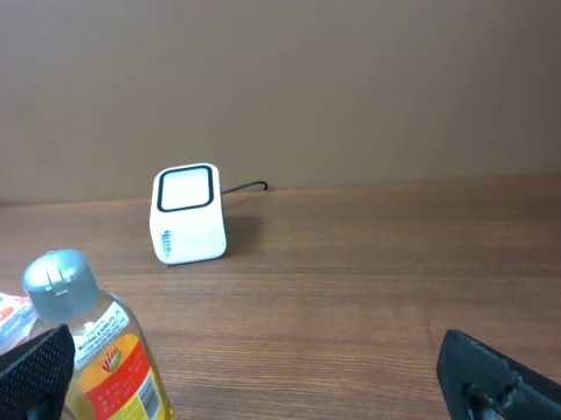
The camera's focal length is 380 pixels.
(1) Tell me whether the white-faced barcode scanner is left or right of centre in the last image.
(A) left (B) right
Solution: A
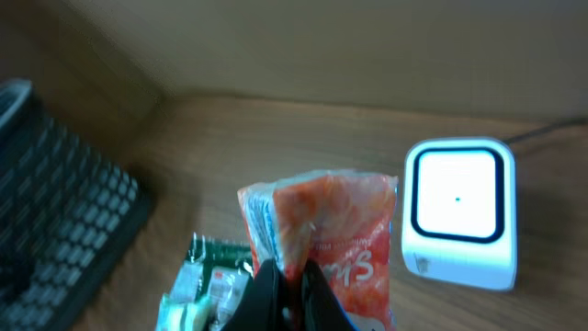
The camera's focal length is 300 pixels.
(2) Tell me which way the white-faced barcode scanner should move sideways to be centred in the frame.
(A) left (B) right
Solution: A
